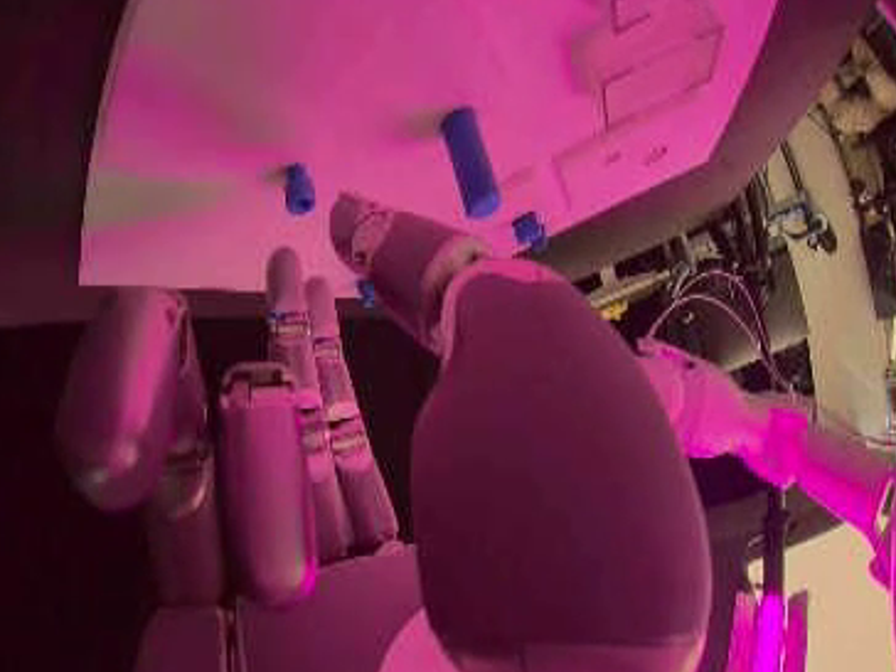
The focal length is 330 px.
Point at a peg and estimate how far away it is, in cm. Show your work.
Location: (468, 156)
Edge pixels: (453, 109), (486, 215)
Apparent size = √((486 - 453)² + (215 - 109)²) = 111 px
Actual size ≈ 4.2 cm
Distance = focal length · actual size / apparent size = 330 · 4.2 / 111 = 12.5 cm
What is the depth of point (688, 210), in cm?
39.9
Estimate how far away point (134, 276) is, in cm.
16.0
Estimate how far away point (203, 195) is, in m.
0.127
